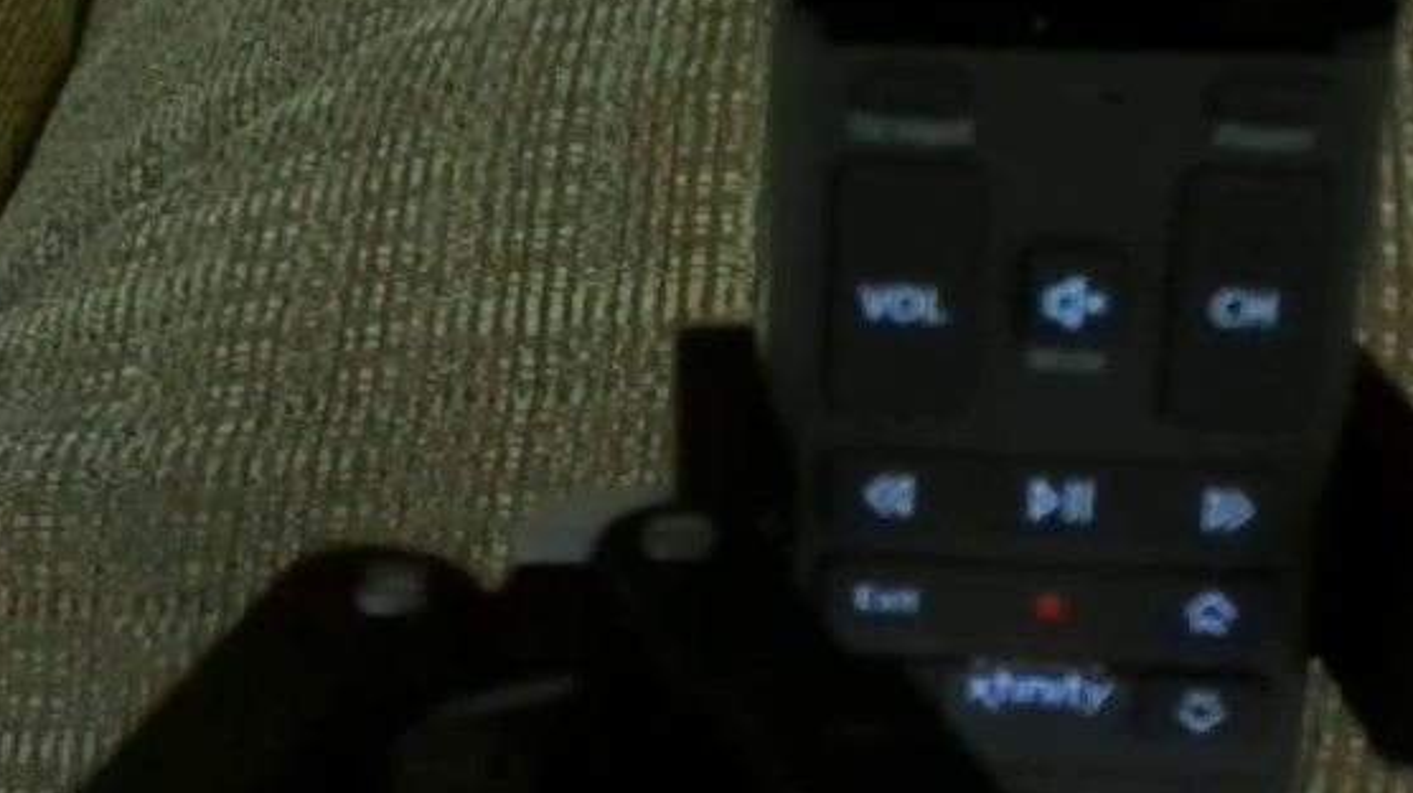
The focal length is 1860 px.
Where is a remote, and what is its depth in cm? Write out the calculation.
Pixel: (1086, 207)
Edge pixels: (761, 341), (1349, 371)
Size in pixels = sqrt((1349 - 761)^2 + (371 - 341)^2) = 589 px
True size ≈ 4.5 cm
Depth = focal length * true size / size in pixels = 1860 * 4.5 / 589 = 14.2 cm
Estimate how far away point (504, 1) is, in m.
0.31
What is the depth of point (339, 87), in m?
0.31
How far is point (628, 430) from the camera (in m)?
0.27
